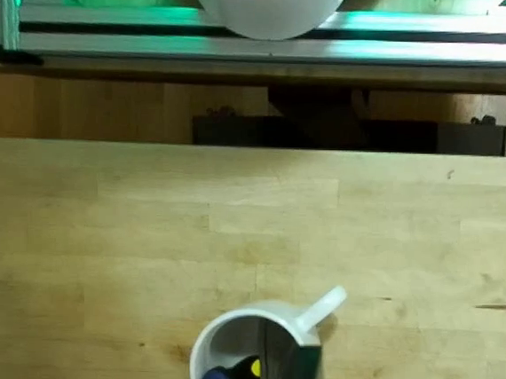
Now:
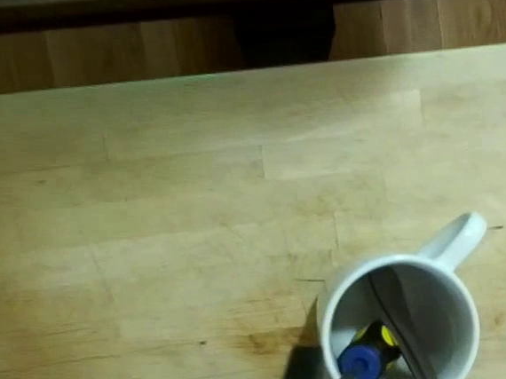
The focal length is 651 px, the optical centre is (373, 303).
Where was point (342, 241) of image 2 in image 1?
[259, 287]
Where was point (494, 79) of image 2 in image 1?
[400, 180]
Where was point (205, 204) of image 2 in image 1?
[161, 241]
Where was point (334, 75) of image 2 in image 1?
[273, 159]
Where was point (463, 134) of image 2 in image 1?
[369, 220]
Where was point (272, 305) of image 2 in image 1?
[198, 326]
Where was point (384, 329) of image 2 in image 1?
[256, 362]
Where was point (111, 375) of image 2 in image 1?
[72, 355]
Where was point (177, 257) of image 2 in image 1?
[134, 277]
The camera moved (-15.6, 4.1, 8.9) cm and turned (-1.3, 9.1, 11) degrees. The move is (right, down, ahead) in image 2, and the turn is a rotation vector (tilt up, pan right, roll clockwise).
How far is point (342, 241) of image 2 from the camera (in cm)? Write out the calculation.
Same point in image 1: (259, 287)
Lens distortion: small
Without the rotation = (259, 287) rotated by (1.3, -9.1, -11) degrees = (147, 304)
Shift in x = 147 - 342 = -195 px
Pixels from centre = 147 - 373 = -226 px
Depth = (focal length * move right - pixels from centre * move ahead) / shift = (651 * (-15.6) - (-226) * 8.9) / (-195) = (-10155.6 - (-2011.4)) / (-195) = -8144.2 / (-195) = 41.8 cm
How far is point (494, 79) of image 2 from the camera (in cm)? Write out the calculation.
Same point in image 1: (400, 180)
Lens distortion: small
Without the rotation = (400, 180) rotated by (1.3, -9.1, -11) degrees = (271, 171)
Shift in x = 271 - 494 = -223 px
Pixels from centre = 271 - 373 = -102 px
Depth = (focal length * move right - pixels from centre * move ahead) / shift = (651 * (-15.6) - (-102) * 8.9) / (-223) = (-10155.6 - (-907.8)) / (-223) = -9247.8 / (-223) = 41.5 cm
